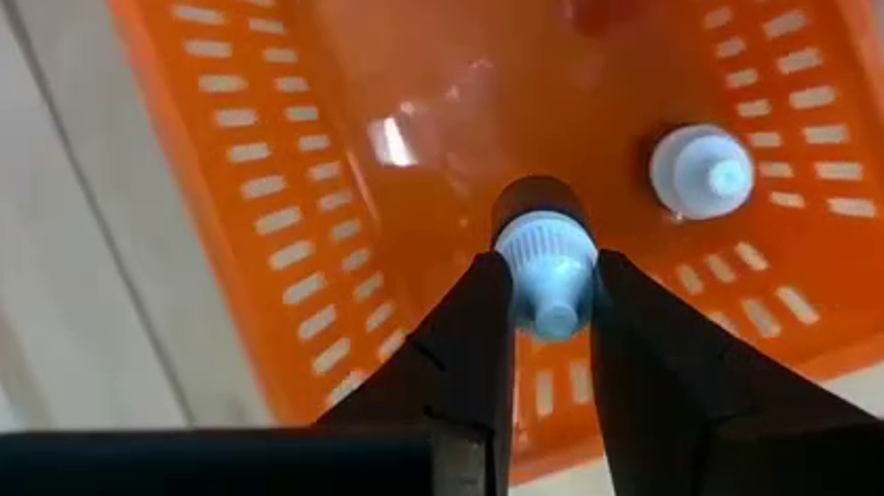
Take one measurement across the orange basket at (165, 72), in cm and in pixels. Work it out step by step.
Actual size ~ 11.8 cm
Edge pixels: (150, 111), (879, 52)
Size in the image = sqrt((879 - 150)**2 + (111 - 52)**2) = 731 px
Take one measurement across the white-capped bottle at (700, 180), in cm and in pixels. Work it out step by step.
Actual size ~ 1.7 cm
Edge pixels: (700, 125), (700, 218)
Size in the image = 218 - 125 = 93 px
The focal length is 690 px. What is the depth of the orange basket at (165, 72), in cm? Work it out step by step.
Depth = focal length * actual size / size in the image = 690 * 11.8 / 731 = 11.1 cm
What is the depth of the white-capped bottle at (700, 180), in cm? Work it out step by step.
Depth = focal length * actual size / size in the image = 690 * 1.7 / 93 = 12.6 cm
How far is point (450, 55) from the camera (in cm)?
16.6
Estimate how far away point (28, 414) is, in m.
0.181
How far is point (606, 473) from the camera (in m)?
0.170
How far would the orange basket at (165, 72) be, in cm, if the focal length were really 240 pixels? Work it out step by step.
Depth = focal length * actual size / size in the image = 240 * 11.8 / 731 = 3.9 cm
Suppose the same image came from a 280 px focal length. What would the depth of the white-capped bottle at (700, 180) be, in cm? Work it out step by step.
Depth = focal length * actual size / size in the image = 280 * 1.7 / 93 = 5.1 cm
